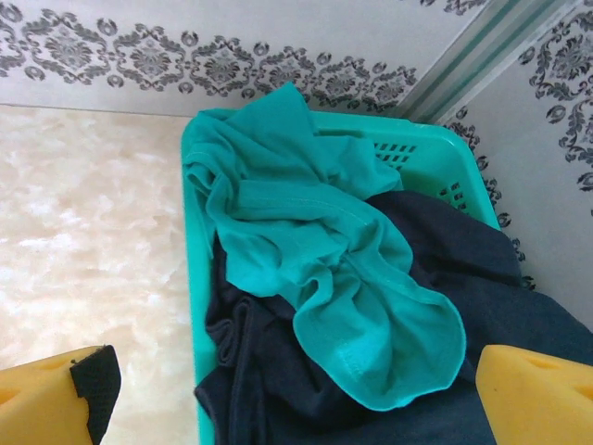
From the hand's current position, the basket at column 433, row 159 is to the right.
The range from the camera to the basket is 0.350 m.
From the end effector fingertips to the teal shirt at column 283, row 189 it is 0.152 m.
